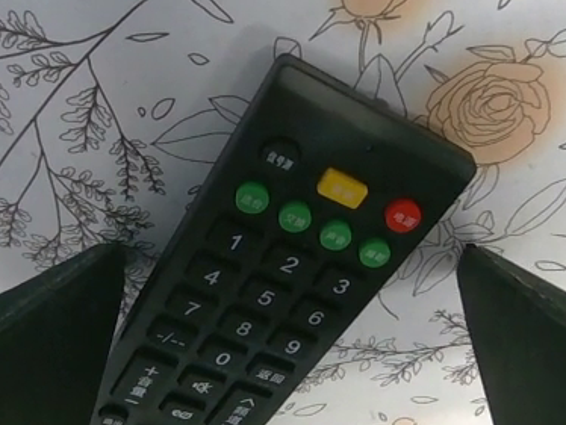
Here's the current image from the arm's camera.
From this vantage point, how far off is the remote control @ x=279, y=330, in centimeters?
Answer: around 14.1 cm
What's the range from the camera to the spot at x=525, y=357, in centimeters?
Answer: around 10.4 cm
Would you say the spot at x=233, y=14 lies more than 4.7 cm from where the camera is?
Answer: yes
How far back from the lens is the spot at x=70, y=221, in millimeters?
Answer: around 145 mm
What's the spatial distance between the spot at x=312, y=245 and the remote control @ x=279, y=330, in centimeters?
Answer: around 2.6 cm
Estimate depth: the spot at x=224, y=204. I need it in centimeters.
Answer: around 12.2 cm
